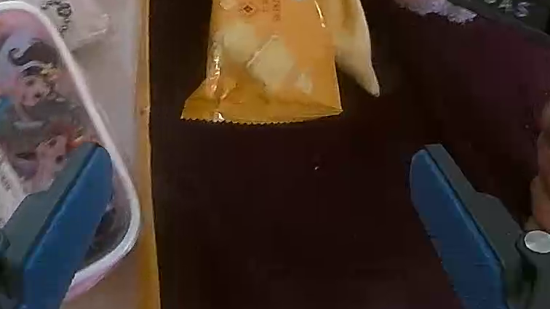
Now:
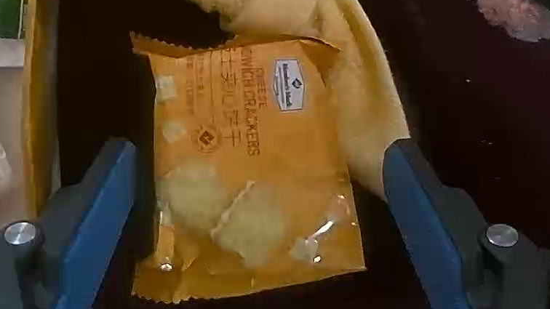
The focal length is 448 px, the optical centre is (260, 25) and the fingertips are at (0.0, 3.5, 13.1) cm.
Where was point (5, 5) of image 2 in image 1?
out of view
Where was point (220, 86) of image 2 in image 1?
out of view
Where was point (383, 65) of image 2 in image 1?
out of view
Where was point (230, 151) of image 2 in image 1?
[262, 17]
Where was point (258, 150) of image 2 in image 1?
[279, 18]
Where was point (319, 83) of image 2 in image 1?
out of view
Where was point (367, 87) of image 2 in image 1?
[343, 7]
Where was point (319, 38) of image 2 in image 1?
out of view
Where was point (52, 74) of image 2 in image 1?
out of view
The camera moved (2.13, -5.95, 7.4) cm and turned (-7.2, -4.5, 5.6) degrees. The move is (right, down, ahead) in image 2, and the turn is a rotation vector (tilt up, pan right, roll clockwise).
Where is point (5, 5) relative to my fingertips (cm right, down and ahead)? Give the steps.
Same point in image 1: out of view, so can't triangulate
Depth ≈ 13.3 cm
Right of the camera ≈ -8.6 cm
Down from the camera ≈ -0.7 cm
Offset = (right, down, depth) - fingertips = (-8.6, -0.7, 13.3) - (0.0, 3.5, 13.1) = (-8.6, -4.2, 0.2) cm
Is that point where the fingertips would close? no
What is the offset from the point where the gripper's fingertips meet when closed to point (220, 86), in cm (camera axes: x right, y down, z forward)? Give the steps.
Same point in image 1: out of view, so can't triangulate
Depth ≈ 11.8 cm
Right of the camera = (x - centre x) * depth / focal length = (220 - 260) * 11.8 / 448 = -1.1 cm
Down from the camera = (y - centre y) * depth / focal length = (86 - 25) * 11.8 / 448 = 1.6 cm
Offset = (right, down, depth) - fingertips = (-1.1, 1.6, 11.8) - (0.0, 3.5, 13.1) = (-1.1, -1.9, -1.3) cm
Is that point where the fingertips would close? no
